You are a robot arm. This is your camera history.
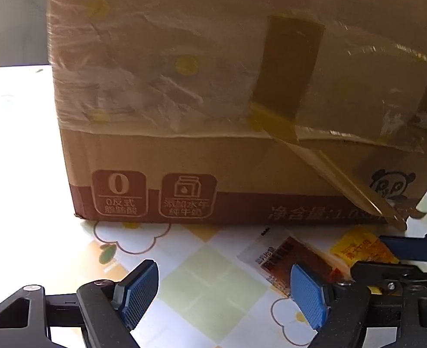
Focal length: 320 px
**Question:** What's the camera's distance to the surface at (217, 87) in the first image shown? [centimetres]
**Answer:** 16.1

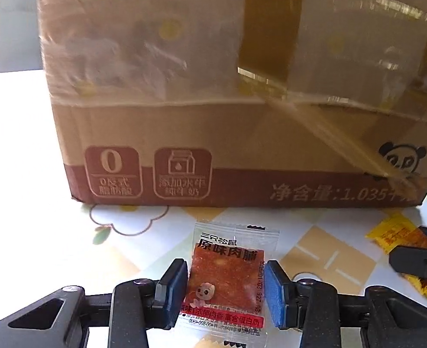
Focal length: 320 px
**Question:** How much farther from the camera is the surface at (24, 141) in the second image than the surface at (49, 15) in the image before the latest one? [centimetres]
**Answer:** 15.5

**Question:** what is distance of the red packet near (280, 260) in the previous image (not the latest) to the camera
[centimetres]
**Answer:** 22.8

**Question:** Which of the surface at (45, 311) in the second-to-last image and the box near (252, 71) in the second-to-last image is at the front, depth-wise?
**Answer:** surface at (45, 311) in the second-to-last image

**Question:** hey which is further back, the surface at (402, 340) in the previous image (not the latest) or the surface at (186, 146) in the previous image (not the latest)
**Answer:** surface at (186, 146) in the previous image (not the latest)

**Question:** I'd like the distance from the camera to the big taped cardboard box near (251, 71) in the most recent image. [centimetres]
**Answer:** 16.3

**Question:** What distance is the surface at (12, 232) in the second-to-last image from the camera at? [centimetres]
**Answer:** 20.8

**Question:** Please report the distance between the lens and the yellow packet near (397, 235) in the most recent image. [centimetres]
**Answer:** 20.9

